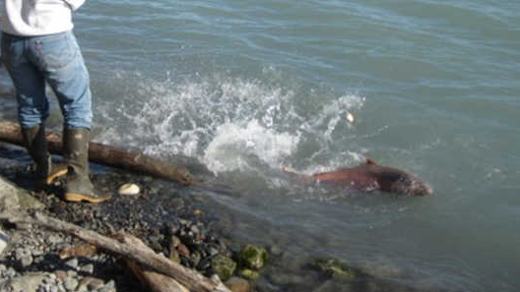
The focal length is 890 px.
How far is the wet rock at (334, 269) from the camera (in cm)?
600.0
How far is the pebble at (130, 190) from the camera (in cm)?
649.2
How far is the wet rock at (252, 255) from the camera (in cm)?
586.3
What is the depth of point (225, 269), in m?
5.68
